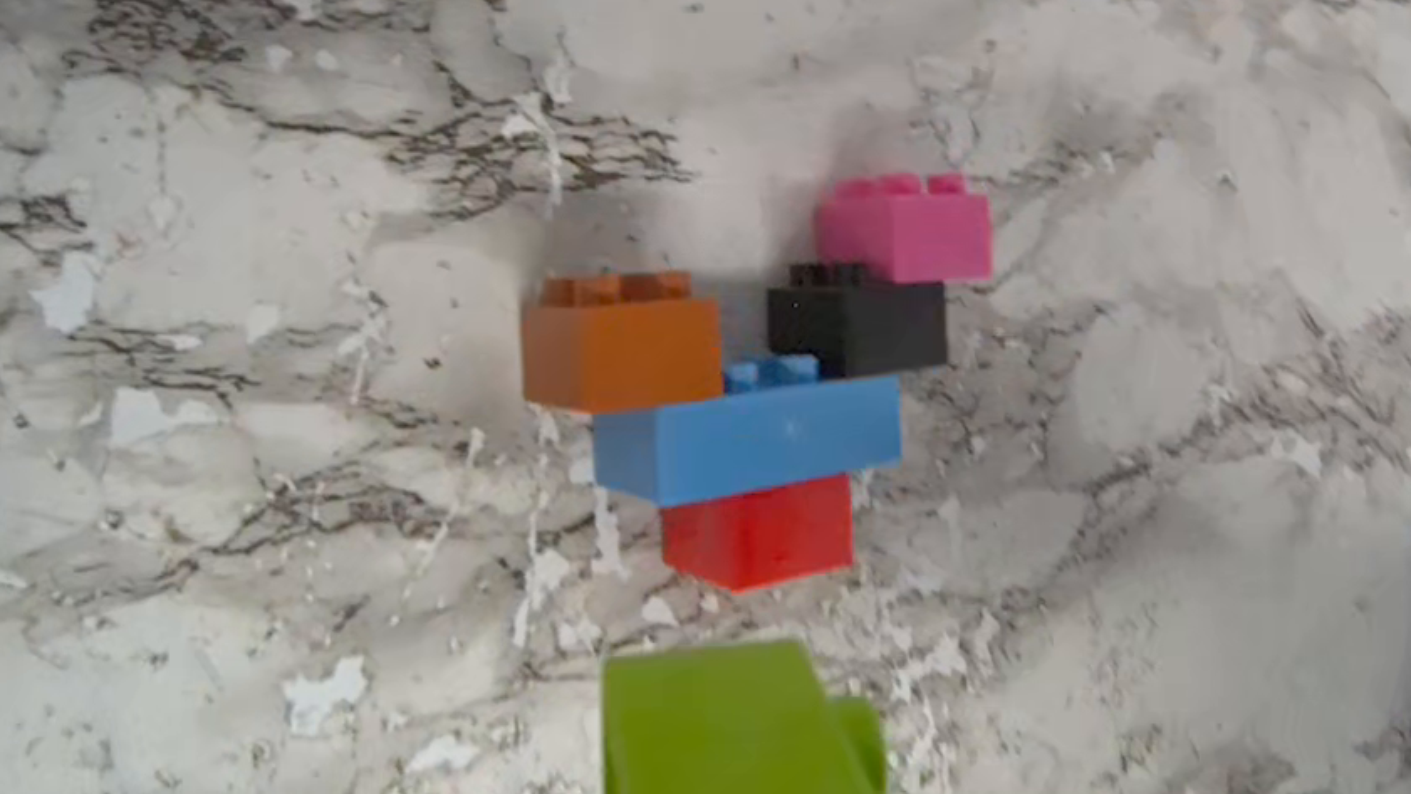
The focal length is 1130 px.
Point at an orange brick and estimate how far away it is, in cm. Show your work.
Pixel: (618, 334)
Edge pixels: (522, 348), (718, 338)
Size in pixels = sqrt((718 - 522)**2 + (348 - 338)**2) = 196 px
Physical size ~ 4.1 cm
Distance = focal length * physical size / size in pixels = 1130 * 4.1 / 196 = 23.6 cm
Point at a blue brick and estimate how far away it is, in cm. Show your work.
Pixel: (786, 433)
Edge pixels: (595, 470), (899, 411)
Size in pixels = sqrt((899 - 595)**2 + (470 - 411)**2) = 310 px
Physical size ~ 7.0 cm
Distance = focal length * physical size / size in pixels = 1130 * 7.0 / 310 = 25.5 cm
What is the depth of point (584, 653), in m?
0.252
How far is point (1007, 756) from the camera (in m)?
0.323
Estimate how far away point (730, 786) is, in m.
0.085
